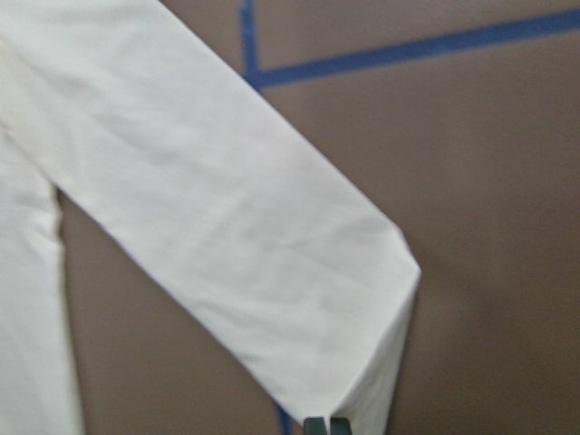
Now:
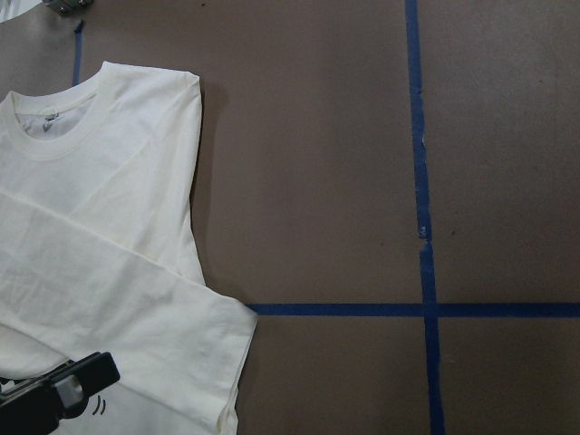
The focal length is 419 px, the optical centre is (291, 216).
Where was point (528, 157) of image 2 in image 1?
out of view
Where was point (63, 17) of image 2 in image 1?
out of view
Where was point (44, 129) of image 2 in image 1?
out of view
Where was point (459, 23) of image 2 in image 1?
out of view
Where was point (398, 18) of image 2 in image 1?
out of view
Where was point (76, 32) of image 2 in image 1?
out of view
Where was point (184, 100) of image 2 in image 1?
out of view
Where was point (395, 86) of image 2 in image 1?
out of view
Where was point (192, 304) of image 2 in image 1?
out of view
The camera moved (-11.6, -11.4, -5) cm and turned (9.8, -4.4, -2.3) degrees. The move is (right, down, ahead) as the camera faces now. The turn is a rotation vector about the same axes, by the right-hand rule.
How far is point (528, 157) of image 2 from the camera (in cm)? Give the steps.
In image 1: out of view, so can't triangulate
Estimated depth: about 30.5 cm
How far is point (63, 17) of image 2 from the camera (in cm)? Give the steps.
In image 1: out of view, so can't triangulate
Estimated depth: about 54.1 cm
